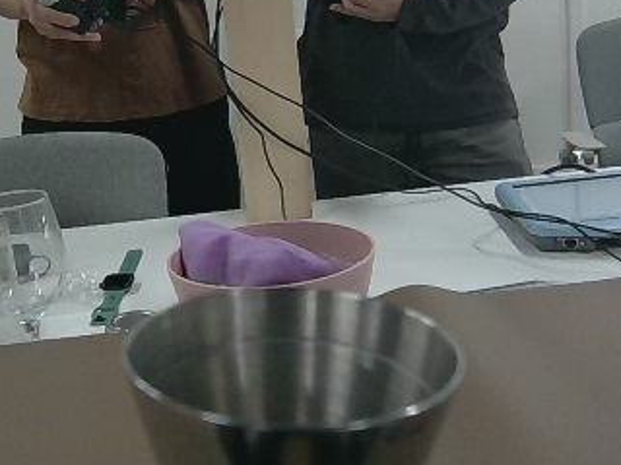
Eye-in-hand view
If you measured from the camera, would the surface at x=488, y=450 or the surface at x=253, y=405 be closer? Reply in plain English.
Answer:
That would be the surface at x=253, y=405.
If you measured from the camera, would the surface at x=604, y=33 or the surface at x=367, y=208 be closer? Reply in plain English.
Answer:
That would be the surface at x=367, y=208.
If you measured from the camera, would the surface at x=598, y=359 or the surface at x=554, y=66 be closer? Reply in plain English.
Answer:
That would be the surface at x=598, y=359.
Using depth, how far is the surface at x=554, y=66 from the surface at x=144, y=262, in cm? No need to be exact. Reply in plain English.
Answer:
Estimated: 182cm.
